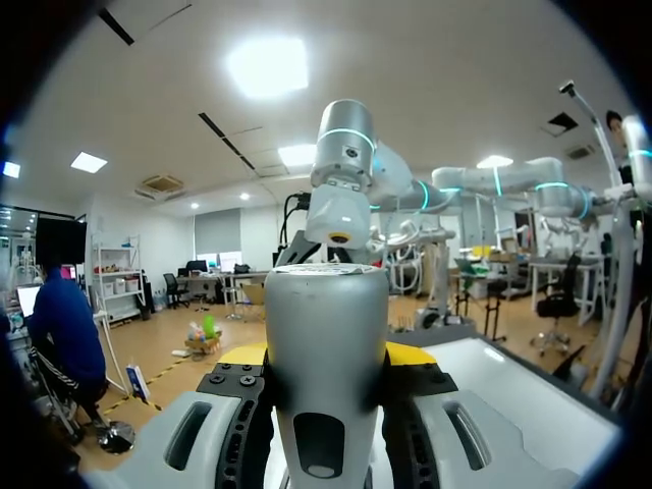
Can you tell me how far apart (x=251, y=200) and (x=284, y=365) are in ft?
17.372

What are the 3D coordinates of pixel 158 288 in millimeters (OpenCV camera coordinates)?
(-4048, 855, 3804)

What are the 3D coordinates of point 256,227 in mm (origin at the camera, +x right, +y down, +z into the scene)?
(-1878, -616, 5150)

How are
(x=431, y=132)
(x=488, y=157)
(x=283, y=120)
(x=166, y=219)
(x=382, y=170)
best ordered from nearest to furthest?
(x=382, y=170), (x=283, y=120), (x=431, y=132), (x=488, y=157), (x=166, y=219)

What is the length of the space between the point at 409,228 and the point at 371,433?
1546mm

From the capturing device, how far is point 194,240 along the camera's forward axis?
16.295 ft

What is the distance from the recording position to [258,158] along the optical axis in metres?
2.999

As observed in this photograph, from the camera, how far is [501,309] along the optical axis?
103.49 inches

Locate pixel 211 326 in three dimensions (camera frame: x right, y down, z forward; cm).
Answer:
(-142.8, 88.4, 217.8)

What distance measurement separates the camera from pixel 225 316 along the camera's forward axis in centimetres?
374.0

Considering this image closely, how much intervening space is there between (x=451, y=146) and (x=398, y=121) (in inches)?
46.22

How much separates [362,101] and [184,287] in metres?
5.469

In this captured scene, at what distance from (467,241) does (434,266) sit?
9.237ft

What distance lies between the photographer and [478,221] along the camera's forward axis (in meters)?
4.107

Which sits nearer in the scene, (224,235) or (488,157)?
(488,157)

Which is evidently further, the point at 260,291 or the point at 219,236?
the point at 219,236

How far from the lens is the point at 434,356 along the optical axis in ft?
1.634

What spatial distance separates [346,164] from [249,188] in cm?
433.3

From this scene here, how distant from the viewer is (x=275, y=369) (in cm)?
7.6

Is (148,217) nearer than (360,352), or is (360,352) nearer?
(360,352)

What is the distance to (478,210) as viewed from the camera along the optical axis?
13.159ft

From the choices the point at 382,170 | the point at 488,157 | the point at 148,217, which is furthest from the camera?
the point at 148,217

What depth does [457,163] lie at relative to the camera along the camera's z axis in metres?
3.349
